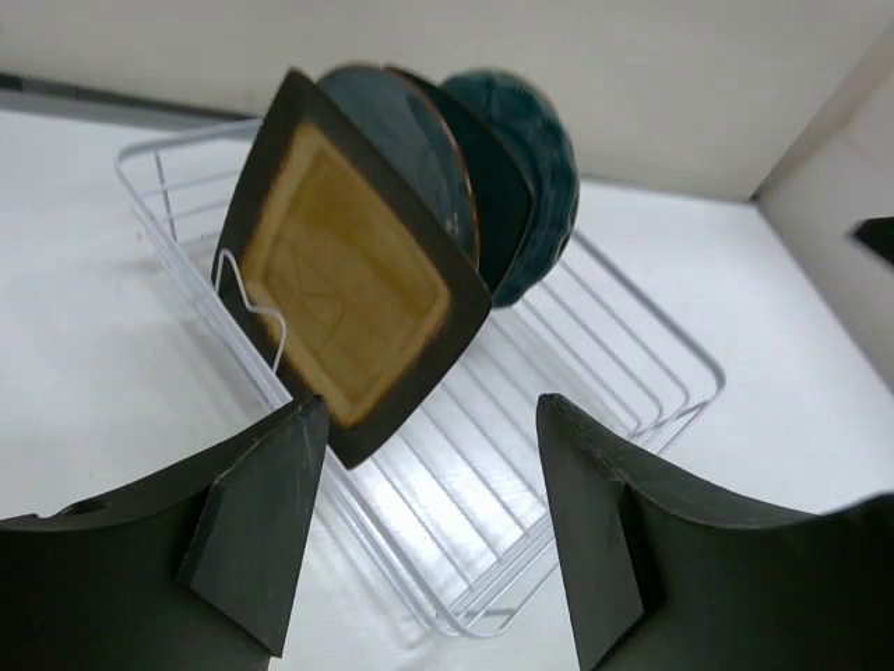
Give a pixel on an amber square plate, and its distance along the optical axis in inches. (349, 294), 13 inches
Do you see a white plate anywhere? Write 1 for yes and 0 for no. 0
